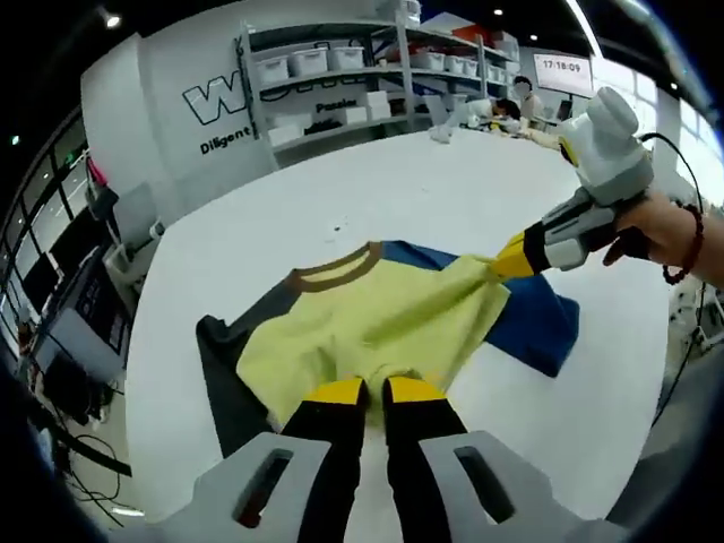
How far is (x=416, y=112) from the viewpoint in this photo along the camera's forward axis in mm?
2210

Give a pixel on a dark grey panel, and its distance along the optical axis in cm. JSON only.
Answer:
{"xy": [232, 385], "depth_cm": 19.7}

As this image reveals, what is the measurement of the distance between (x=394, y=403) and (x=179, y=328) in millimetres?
387

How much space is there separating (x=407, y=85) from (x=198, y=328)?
8.580 ft

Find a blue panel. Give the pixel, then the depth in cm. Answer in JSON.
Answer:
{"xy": [543, 322], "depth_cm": 21.5}

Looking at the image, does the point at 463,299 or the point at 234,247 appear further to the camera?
the point at 234,247

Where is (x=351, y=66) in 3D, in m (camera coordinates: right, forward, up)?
(-0.143, 1.571, 1.842)

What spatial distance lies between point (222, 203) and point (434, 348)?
2.692ft

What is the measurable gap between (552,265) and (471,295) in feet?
0.300

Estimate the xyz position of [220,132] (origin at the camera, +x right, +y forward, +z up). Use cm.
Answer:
(-143.8, 173.3, 135.0)

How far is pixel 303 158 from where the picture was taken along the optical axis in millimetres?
2262

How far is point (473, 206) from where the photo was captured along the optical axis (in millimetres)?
436

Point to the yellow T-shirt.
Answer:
(373,322)

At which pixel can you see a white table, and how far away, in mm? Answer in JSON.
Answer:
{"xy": [373, 194], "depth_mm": 530}

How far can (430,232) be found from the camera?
385mm

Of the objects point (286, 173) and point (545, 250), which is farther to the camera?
point (286, 173)

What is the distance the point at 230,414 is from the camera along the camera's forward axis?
0.571ft

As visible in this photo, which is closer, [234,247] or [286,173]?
[234,247]

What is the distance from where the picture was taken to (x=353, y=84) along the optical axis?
85.96 inches

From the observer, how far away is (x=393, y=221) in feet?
1.401

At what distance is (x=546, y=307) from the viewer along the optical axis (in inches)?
8.90
